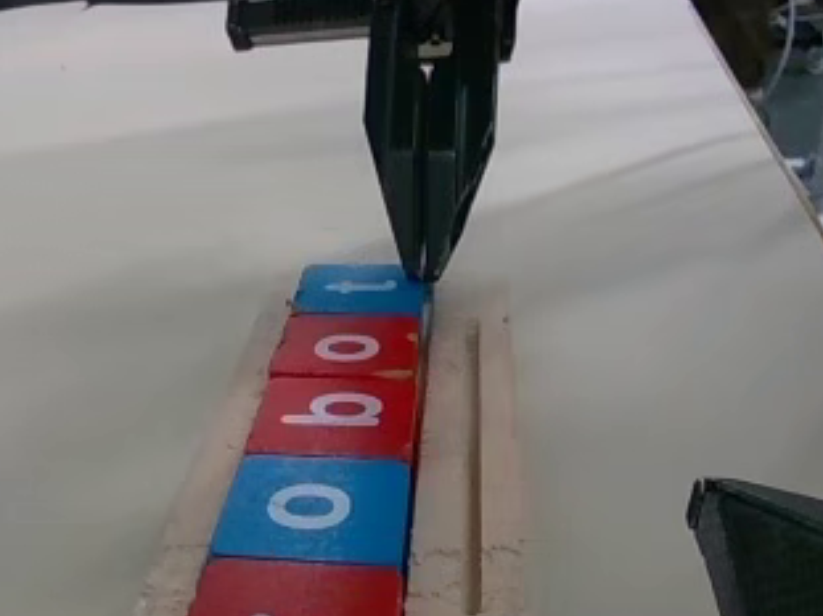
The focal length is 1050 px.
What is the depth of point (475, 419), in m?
0.200
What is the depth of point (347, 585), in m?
0.151
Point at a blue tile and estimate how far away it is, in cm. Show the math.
Position in the image: (297, 506)
Edge pixels: (225, 503), (408, 515)
Size in pixels = √((408 - 225)² + (515 - 503)²) = 183 px
True size ≈ 2.9 cm
Depth = focal length · true size / size in pixels = 1050 · 2.9 / 183 = 16.6 cm
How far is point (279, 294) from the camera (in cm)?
26.4
